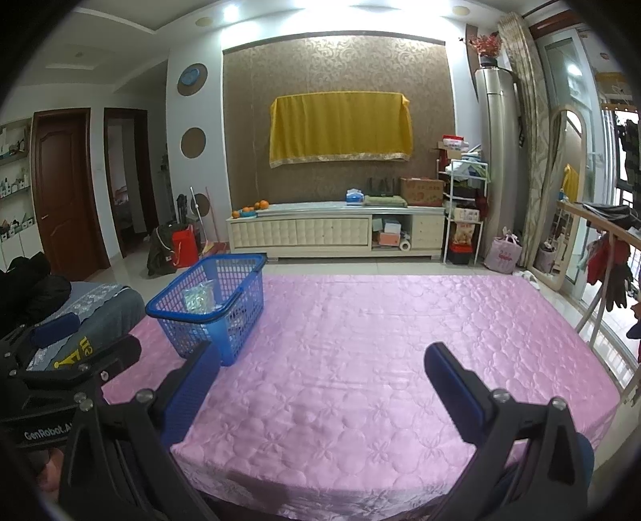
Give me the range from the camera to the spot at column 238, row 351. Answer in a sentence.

The camera sees the spot at column 238, row 351 at a depth of 426 millimeters.

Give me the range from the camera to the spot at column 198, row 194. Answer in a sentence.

The camera sees the spot at column 198, row 194 at a depth of 2064 millimeters.

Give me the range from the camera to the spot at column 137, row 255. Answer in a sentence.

The camera sees the spot at column 137, row 255 at a depth of 2442 millimeters.

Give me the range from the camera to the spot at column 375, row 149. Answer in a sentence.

The camera sees the spot at column 375, row 149 at a depth of 1762 millimeters.

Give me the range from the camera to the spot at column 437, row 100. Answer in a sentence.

The camera sees the spot at column 437, row 100 at a depth of 1554 millimeters.

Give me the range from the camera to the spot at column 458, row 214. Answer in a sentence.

The camera sees the spot at column 458, row 214 at a depth of 1587 millimeters.

